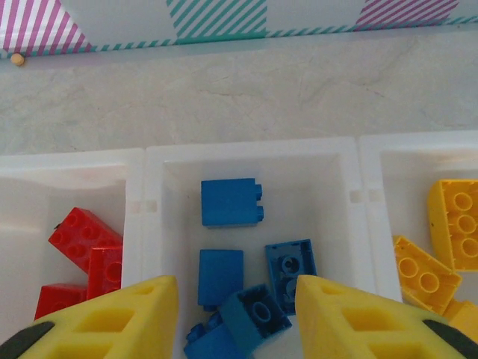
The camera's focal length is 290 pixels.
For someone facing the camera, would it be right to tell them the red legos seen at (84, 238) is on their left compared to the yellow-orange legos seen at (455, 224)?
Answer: no
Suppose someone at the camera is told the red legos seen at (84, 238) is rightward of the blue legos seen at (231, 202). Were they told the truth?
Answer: no
